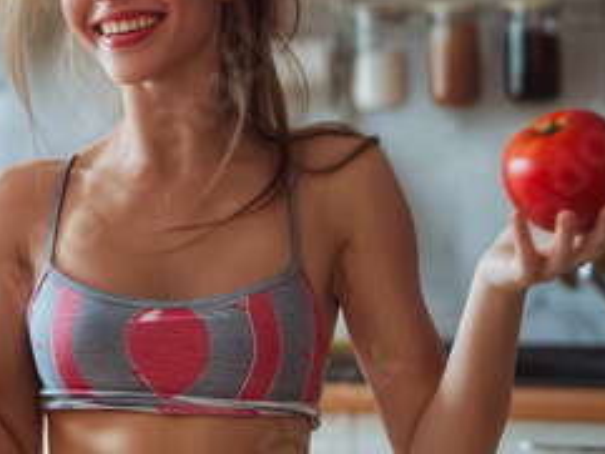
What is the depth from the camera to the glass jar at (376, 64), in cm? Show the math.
Edges: (379, 2), (378, 111)
Real size across the view ≈ 23.1 cm
Apparent size = √((379 - 378)² + (111 - 2)²) = 109 px
Focal length ≈ 1210 px
Depth = focal length · real size / apparent size = 1210 · 23.1 / 109 = 256.4 cm
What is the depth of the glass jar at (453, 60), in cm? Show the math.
Edges: (452, 0), (454, 108)
Real size across the view ≈ 22.4 cm
Apparent size = √((454 - 452)² + (108 - 0)²) = 108 px
Depth = focal length · real size / apparent size = 1210 · 22.4 / 108 = 251.0 cm
